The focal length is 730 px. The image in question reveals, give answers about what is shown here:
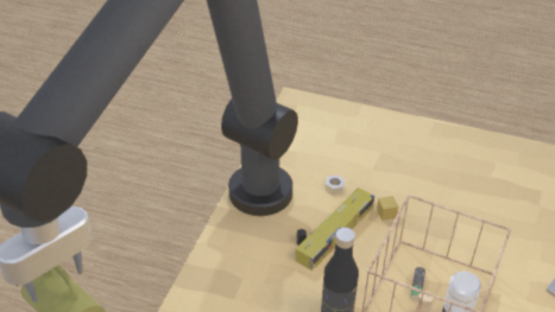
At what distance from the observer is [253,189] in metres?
1.497

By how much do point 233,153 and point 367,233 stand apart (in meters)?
1.193

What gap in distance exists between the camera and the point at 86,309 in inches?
41.79

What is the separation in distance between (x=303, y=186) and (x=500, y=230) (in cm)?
43.0

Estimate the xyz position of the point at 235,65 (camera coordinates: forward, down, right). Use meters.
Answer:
(1.251, -0.153, -0.069)

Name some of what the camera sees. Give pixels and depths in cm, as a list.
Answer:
- cube (388,208): 148.3 cm
- box (326,230): 142.9 cm
- can (461,295): 119.7 cm

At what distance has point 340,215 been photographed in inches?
57.54

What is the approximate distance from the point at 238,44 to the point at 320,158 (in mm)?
506

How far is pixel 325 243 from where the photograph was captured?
4.603 ft

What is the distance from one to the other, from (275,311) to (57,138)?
58.1 cm

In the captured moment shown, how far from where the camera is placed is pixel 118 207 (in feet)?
7.883

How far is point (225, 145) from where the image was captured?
103.97 inches

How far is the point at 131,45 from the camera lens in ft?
3.155

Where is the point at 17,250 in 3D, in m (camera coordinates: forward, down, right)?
(0.982, 0.126, -0.342)

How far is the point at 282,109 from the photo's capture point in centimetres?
138.5
